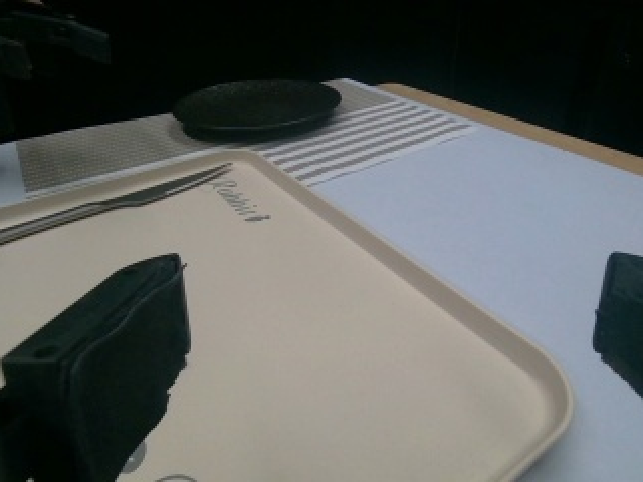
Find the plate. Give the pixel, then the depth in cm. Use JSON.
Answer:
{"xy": [258, 107], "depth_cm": 55.0}

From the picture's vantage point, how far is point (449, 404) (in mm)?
195

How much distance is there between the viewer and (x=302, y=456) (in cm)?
18.1

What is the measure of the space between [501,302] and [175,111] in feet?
1.428

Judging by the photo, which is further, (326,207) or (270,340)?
(326,207)

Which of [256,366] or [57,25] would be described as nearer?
[256,366]

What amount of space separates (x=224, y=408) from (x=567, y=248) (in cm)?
24.5

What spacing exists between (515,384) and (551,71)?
138.5 centimetres

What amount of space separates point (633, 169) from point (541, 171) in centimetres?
8.7

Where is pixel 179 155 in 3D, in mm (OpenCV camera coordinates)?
(-148, -90, 468)

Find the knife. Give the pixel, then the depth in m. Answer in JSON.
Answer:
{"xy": [77, 215], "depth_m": 0.363}

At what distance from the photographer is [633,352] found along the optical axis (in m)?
0.077

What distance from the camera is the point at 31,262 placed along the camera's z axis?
31.5cm

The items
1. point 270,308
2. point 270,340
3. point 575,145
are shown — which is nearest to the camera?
point 270,340

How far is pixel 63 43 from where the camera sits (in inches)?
15.50

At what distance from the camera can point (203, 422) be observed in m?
0.199

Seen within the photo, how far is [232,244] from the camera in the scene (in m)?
0.317

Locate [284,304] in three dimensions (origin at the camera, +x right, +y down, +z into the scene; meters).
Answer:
(-0.022, 0.037, 0.260)

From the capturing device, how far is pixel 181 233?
33.3cm
